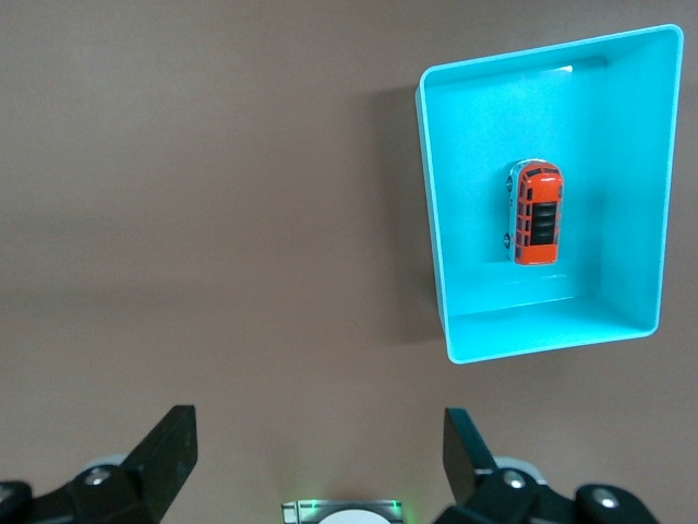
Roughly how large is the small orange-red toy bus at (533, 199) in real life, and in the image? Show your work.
True size ≈ 12.1 cm
Edge pixels: (531, 265), (535, 160)
Size in the image = sqrt((535 - 531)^2 + (265 - 160)^2) = 105 px
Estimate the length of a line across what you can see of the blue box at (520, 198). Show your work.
True size ≈ 23.9 cm
Edge pixels: (428, 209), (670, 182)
Size in the image = sqrt((670 - 428)^2 + (209 - 182)^2) = 244 px
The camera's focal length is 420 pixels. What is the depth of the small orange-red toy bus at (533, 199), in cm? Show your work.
Distance from the camera = focal length * true size / size in the image = 420 * 12.1 / 105 = 48.4 cm
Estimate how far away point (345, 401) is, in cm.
62.4
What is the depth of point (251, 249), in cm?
54.8
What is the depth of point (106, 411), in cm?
62.8
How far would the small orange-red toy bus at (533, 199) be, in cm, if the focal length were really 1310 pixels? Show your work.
Distance from the camera = focal length * true size / size in the image = 1310 * 12.1 / 105 = 151.0 cm
